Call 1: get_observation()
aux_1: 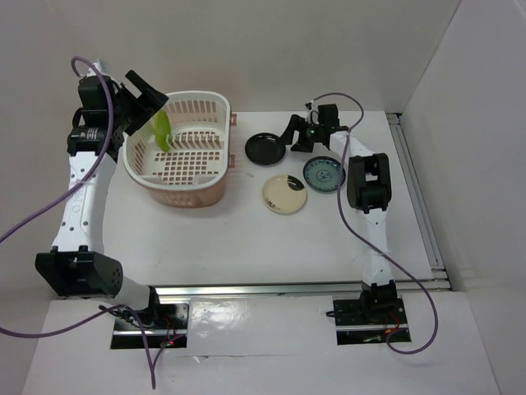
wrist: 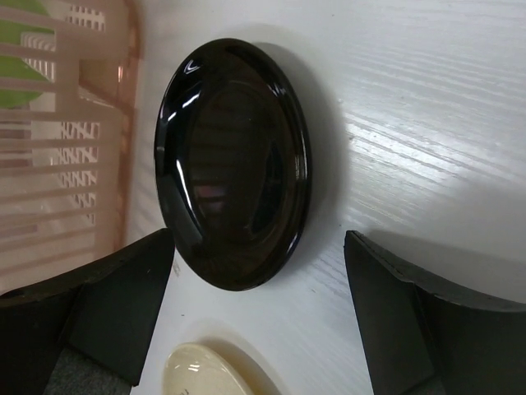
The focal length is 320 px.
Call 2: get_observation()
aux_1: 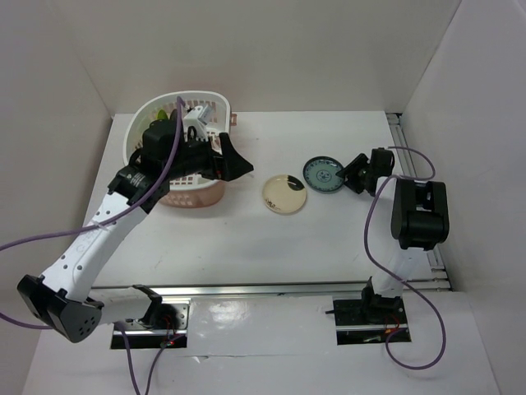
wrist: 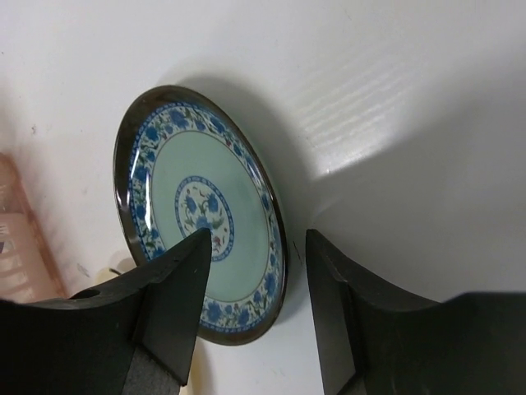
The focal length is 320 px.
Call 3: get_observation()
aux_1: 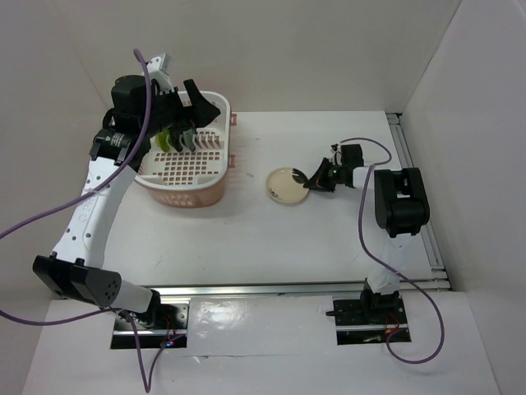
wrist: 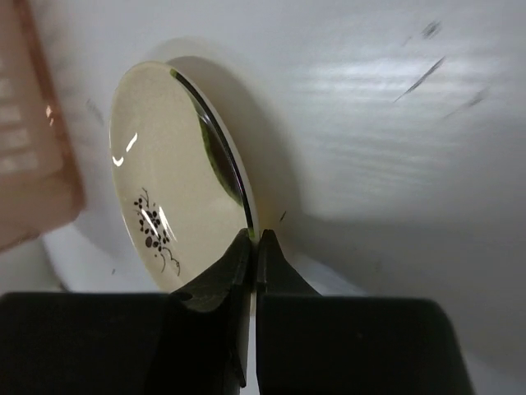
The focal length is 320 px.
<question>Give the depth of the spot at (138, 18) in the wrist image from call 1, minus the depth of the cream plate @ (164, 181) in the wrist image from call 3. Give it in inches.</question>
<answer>3.1in</answer>
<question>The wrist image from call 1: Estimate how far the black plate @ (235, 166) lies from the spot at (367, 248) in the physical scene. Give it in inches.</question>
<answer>4.3in</answer>
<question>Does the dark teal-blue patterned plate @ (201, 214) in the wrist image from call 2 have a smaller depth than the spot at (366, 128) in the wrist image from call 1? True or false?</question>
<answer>false</answer>
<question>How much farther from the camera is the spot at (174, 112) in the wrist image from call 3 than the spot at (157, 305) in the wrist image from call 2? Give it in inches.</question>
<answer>3.5in</answer>
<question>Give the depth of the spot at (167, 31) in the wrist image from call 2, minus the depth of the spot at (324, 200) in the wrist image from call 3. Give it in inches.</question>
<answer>2.2in</answer>
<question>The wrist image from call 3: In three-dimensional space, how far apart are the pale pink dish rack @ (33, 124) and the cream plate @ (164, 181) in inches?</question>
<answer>8.0in</answer>
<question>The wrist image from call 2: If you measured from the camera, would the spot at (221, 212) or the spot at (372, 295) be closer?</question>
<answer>the spot at (372, 295)</answer>
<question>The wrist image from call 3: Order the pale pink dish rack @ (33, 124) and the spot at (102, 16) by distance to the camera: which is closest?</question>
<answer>the spot at (102, 16)</answer>
